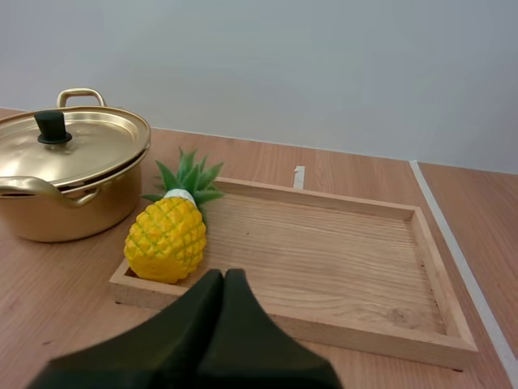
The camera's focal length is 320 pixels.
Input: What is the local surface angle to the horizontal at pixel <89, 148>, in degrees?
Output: 7
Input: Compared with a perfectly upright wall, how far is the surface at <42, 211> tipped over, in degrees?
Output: 17
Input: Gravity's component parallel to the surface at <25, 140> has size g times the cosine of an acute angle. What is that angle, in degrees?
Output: 80
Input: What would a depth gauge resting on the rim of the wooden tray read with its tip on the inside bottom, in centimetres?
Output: 1.6
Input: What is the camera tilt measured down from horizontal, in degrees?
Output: 36
